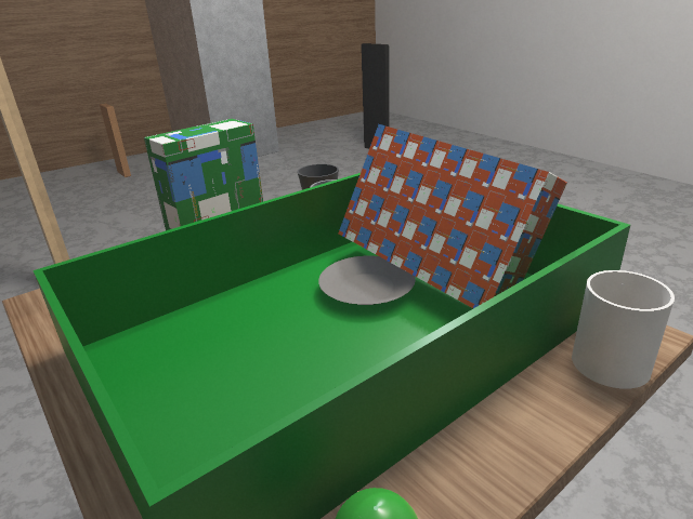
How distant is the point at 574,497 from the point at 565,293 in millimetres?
797

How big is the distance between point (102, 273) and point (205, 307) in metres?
0.145

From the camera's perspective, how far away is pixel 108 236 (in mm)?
2542

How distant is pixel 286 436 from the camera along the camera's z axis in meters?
0.360

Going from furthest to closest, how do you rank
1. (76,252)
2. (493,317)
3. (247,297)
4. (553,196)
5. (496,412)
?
(76,252), (247,297), (553,196), (496,412), (493,317)

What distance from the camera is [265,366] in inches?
23.51

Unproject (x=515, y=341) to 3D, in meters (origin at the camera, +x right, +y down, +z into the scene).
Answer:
(0.181, 0.087, 0.536)

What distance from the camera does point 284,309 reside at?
70.3cm

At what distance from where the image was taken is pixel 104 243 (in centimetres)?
246.3

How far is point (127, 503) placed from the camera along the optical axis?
44.5 centimetres

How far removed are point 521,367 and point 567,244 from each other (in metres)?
0.216

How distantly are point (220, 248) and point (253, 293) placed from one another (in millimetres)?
83

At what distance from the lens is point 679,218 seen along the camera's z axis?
2.410 m

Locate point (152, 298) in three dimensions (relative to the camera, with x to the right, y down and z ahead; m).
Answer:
(-0.264, 0.054, 0.685)

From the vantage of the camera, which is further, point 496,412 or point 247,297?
point 247,297

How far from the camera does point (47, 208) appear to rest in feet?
6.258

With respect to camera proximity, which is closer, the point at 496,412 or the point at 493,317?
the point at 493,317
